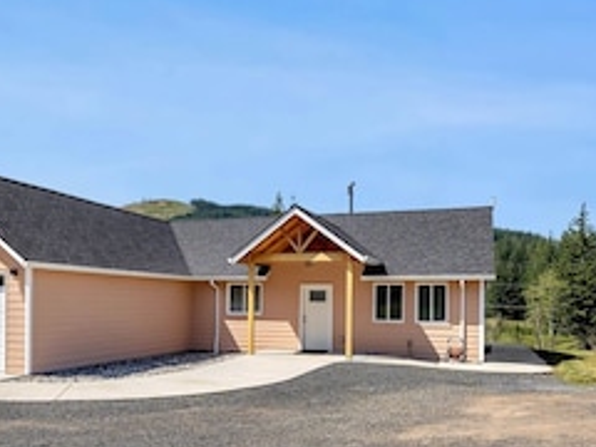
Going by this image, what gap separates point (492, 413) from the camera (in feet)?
40.0

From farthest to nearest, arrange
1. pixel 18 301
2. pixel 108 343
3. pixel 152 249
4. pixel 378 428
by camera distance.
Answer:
pixel 152 249 > pixel 108 343 > pixel 18 301 > pixel 378 428

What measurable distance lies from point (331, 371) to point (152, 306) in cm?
653

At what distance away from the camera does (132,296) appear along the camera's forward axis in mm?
20363

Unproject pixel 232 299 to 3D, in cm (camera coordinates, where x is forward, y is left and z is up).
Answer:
(2376, 216, -247)

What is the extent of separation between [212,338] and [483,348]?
8216 millimetres

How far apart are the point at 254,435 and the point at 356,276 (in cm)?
1278

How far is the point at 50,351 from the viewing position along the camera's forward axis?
1662 cm

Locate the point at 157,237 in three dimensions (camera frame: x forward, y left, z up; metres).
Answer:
(24.51, 4.69, -0.50)

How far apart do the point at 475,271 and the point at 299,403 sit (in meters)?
9.54

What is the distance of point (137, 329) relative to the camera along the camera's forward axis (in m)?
20.7

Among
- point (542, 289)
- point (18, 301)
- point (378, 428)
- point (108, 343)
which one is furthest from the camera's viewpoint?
point (542, 289)

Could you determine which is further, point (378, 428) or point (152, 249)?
point (152, 249)

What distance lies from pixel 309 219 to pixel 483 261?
4.88 m

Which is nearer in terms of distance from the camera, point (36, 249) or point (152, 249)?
point (36, 249)

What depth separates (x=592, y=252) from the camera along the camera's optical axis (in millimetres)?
44704

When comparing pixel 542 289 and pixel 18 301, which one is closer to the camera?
pixel 18 301

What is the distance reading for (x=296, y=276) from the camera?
76.0 ft

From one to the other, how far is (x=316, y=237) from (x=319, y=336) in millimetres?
3292

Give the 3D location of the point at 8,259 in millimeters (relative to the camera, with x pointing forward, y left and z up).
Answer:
(16068, 6455, -808)

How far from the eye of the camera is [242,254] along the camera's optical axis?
21.4 metres

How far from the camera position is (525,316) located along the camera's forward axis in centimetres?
5011

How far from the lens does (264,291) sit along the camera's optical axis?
23.4m
